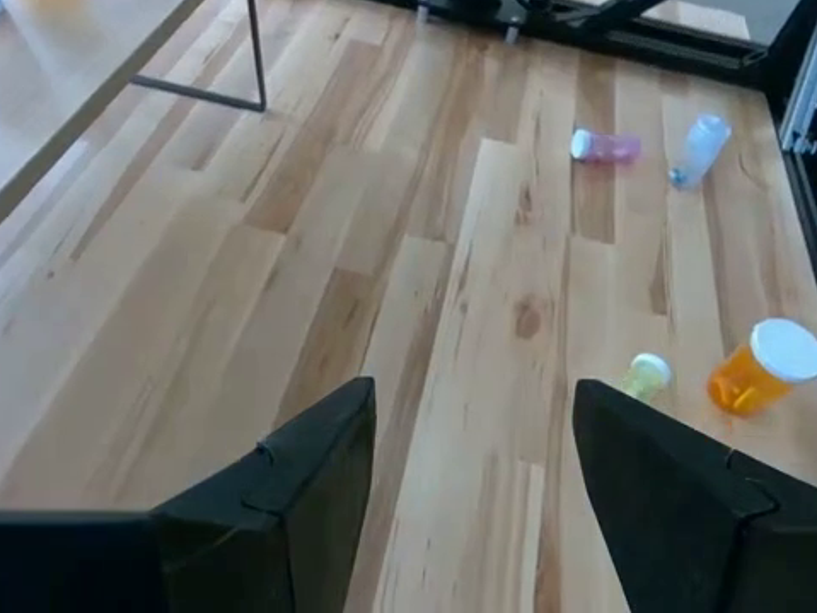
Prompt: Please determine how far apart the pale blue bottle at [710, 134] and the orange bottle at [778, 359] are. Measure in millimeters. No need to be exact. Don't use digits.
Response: Two hundred thirty-three millimetres.

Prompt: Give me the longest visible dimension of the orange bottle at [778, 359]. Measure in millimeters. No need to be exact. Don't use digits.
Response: Seventy-seven millimetres.

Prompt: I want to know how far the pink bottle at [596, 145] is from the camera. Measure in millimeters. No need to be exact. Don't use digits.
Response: Five hundred nineteen millimetres.

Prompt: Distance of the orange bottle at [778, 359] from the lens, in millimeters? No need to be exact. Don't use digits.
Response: Three hundred forty-four millimetres.

